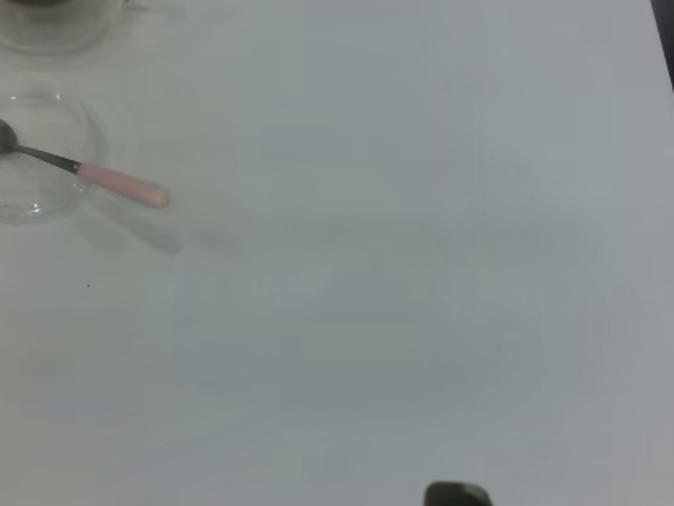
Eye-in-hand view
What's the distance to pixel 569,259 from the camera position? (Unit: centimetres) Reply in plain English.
Measured from the camera, pixel 569,259 is 53.7 cm away.
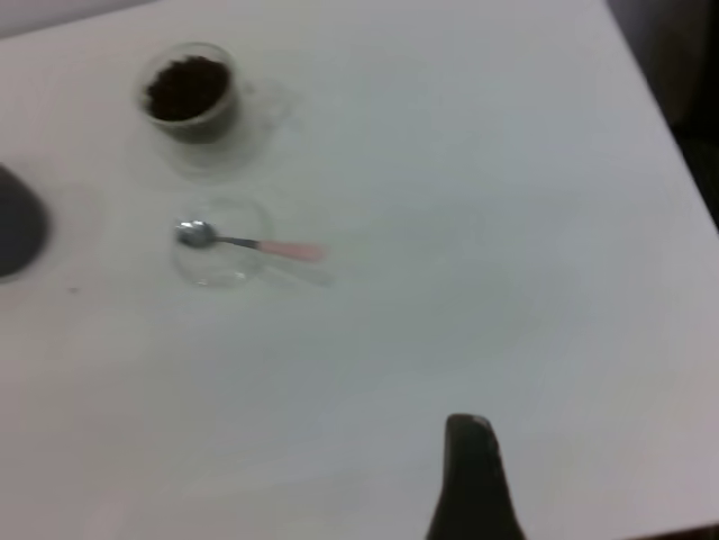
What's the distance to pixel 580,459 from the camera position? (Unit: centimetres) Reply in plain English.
Measured from the camera, pixel 580,459 is 45.7 cm away.
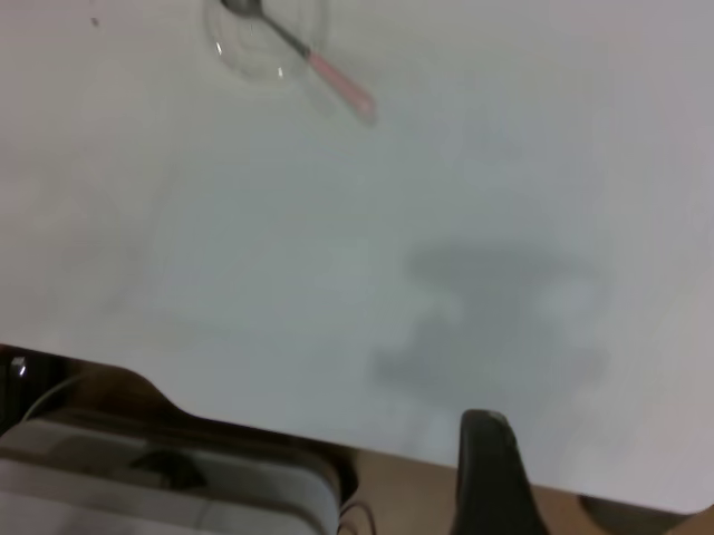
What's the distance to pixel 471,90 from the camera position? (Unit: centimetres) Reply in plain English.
Measured from the camera, pixel 471,90 is 48.4 cm away.
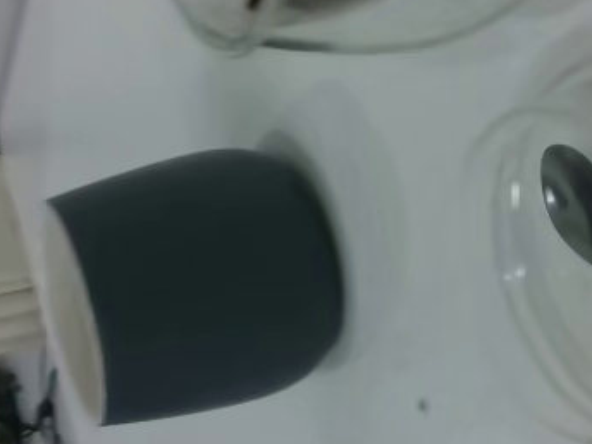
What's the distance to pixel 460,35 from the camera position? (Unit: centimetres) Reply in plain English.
Measured from the camera, pixel 460,35 is 27.2 cm away.
